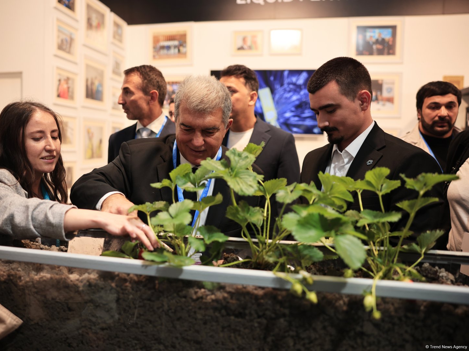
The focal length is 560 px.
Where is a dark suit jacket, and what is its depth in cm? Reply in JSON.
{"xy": [140, 177], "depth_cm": 170.6}
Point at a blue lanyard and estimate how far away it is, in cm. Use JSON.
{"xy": [206, 186], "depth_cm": 162.9}
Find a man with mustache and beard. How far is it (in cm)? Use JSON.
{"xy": [362, 142], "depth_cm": 181.5}
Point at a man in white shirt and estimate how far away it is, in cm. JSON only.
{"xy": [167, 156], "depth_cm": 173.6}
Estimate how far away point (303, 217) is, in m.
1.033
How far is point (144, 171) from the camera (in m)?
1.711
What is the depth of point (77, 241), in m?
1.259
